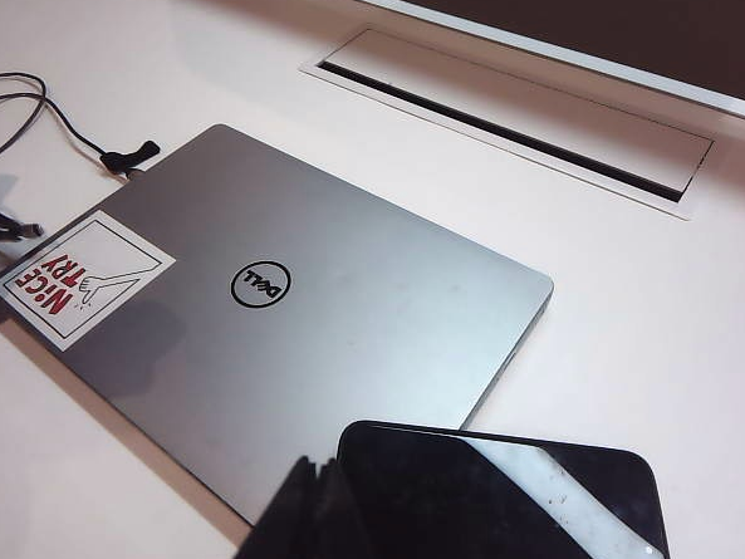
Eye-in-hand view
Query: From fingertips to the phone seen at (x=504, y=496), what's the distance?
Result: 21.5 centimetres
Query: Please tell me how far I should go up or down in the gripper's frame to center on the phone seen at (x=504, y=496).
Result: down 16.5 centimetres
